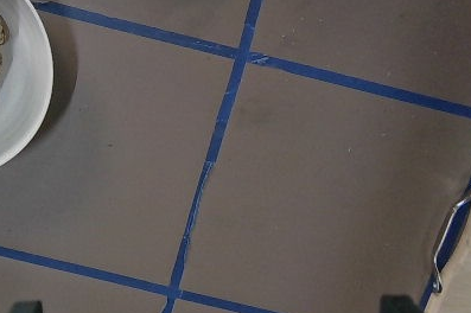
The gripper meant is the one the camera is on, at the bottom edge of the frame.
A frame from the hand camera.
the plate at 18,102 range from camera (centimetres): 49
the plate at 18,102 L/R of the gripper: left
